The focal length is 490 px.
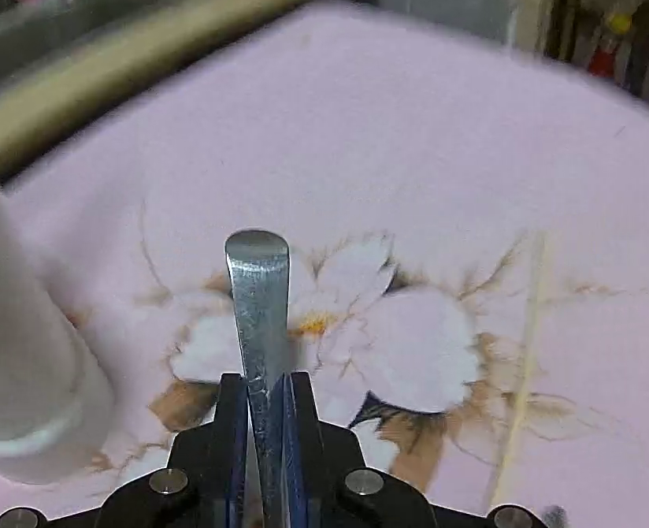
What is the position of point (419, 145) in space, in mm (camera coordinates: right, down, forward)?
(52, -64, 254)

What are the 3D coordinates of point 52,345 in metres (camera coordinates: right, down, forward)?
(-0.073, 0.023, 0.116)

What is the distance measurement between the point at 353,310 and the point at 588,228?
128mm

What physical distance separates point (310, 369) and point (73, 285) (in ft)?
0.359

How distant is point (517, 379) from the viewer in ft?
0.527

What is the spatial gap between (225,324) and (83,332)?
0.188 feet

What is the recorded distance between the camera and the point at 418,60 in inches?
12.83

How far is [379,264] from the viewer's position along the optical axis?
0.642ft

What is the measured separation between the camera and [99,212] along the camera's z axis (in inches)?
8.74

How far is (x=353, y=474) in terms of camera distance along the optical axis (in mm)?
80

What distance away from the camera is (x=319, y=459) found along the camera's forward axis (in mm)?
85

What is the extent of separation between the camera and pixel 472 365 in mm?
164

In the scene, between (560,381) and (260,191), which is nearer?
(560,381)

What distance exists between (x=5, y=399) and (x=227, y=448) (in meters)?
0.071

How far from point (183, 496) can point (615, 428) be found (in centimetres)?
14.9

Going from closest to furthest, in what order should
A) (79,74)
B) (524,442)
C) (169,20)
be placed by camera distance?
(524,442) < (79,74) < (169,20)

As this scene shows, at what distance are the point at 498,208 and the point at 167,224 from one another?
0.511 feet

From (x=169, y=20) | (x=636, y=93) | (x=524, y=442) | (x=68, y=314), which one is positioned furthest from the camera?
(x=636, y=93)

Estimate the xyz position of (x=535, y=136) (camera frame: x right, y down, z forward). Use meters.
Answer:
(0.127, -0.074, 0.263)

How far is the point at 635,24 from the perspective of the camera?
1.223 m

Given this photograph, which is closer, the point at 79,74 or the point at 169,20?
the point at 79,74

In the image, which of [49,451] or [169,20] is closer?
[49,451]

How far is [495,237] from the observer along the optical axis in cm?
20.7
